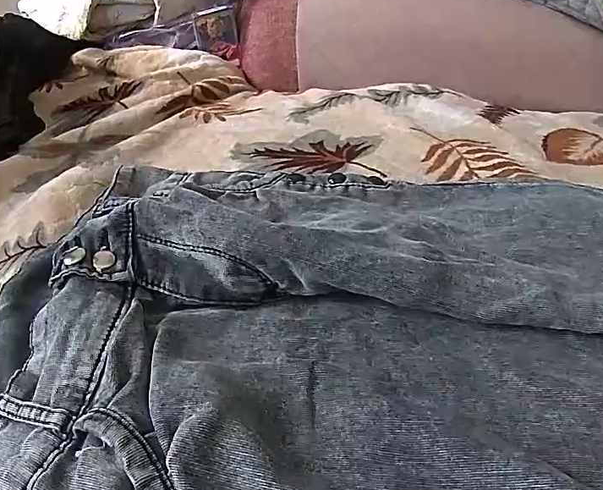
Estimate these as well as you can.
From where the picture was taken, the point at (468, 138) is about 20.8 inches away.
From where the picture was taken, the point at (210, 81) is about 26.1 inches away.
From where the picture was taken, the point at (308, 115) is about 23.5 inches away.
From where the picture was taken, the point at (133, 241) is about 12.6 inches away.
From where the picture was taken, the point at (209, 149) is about 20.8 inches away.
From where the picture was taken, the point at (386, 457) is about 8.3 inches away.
